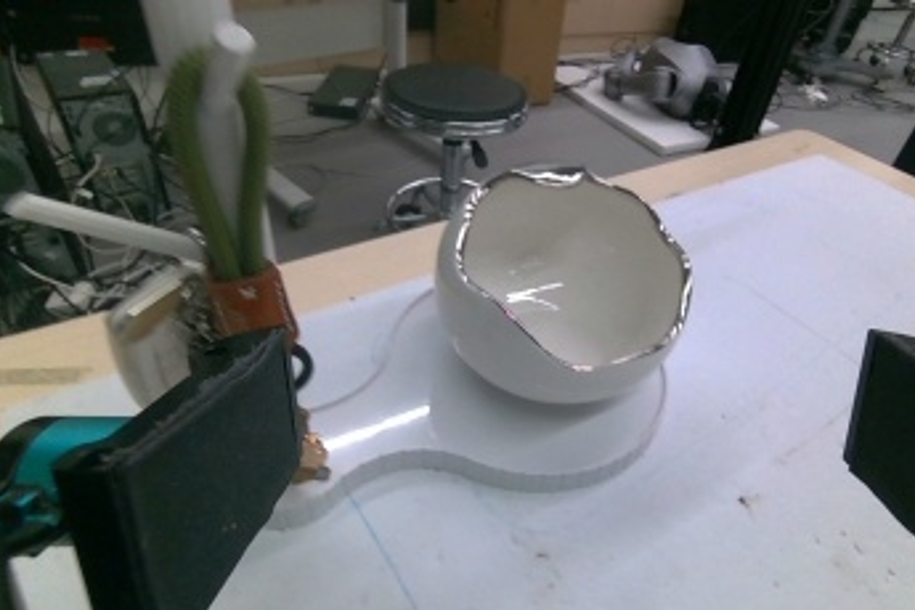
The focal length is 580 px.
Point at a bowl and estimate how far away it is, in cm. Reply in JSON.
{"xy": [563, 263], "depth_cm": 35.3}
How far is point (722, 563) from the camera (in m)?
0.28
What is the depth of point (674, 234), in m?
0.50
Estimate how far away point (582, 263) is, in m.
0.35
